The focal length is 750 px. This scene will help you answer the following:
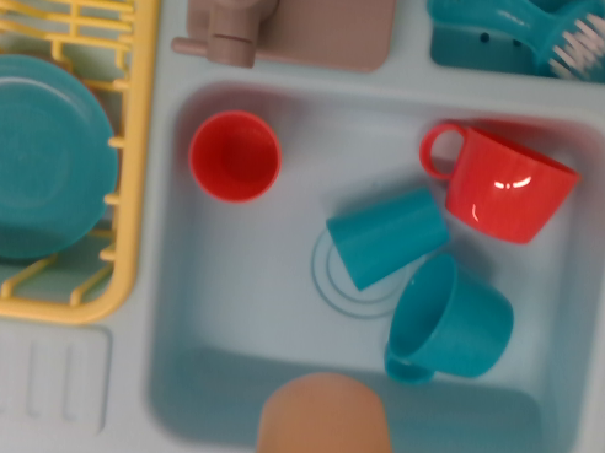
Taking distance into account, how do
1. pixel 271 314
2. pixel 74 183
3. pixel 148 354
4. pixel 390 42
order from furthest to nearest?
1. pixel 271 314
2. pixel 74 183
3. pixel 148 354
4. pixel 390 42

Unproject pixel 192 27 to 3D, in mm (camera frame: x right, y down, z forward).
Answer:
(-44, -80, 305)

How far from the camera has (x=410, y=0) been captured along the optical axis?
0.317 m

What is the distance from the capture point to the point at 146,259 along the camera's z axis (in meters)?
0.336

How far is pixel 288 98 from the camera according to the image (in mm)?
374

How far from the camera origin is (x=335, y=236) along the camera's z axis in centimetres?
36.1

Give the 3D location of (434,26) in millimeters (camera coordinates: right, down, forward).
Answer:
(60, -91, 341)

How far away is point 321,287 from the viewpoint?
39.6 cm

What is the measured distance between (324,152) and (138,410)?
0.508 ft

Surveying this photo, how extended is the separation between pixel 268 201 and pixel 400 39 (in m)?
0.114

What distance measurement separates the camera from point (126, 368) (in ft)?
1.124

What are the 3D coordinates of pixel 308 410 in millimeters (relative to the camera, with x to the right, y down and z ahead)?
(1, 39, 158)

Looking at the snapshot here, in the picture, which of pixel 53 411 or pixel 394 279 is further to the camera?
pixel 394 279

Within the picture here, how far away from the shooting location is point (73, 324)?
33.6cm

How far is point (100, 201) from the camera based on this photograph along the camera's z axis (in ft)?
1.215

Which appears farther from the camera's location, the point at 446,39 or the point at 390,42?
the point at 446,39

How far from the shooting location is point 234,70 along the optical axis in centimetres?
32.2

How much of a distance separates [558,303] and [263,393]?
0.521ft

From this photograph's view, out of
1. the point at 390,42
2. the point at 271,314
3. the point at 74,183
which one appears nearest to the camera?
the point at 390,42

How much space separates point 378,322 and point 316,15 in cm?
16.9

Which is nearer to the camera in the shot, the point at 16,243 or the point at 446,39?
the point at 446,39

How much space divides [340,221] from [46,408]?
0.524ft

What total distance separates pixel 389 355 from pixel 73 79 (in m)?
0.206
